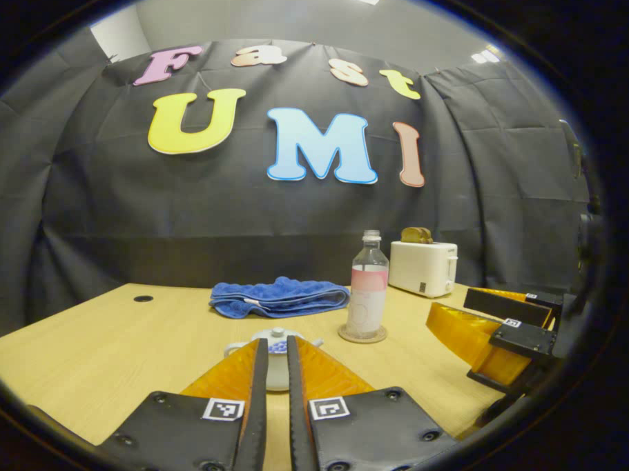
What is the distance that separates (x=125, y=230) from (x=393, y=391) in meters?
0.817

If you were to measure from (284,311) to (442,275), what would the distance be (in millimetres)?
461

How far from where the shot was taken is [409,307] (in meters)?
0.514

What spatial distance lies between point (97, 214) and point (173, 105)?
0.559 m

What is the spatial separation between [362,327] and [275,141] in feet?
2.233

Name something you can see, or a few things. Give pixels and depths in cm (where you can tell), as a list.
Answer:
- round coaster [344, 334]: 37.3 cm
- clear water bottle [369, 286]
- folded blue towel [279, 297]: 51.0 cm
- small white teapot [276, 372]

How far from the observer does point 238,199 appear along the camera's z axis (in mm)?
655

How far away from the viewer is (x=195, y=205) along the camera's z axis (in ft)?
2.027

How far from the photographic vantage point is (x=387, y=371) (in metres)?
0.249

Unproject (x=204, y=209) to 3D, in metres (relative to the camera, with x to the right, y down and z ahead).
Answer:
(-0.340, -0.097, 0.625)

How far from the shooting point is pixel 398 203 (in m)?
0.773

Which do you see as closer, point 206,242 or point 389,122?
point 206,242

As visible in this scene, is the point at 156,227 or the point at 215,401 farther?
the point at 156,227

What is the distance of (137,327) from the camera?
0.305 meters

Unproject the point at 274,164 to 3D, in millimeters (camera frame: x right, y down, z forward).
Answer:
(-125, -268, 688)

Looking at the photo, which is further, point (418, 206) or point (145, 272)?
point (418, 206)

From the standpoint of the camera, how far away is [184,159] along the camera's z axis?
60.8cm

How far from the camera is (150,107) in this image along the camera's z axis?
55.5 centimetres
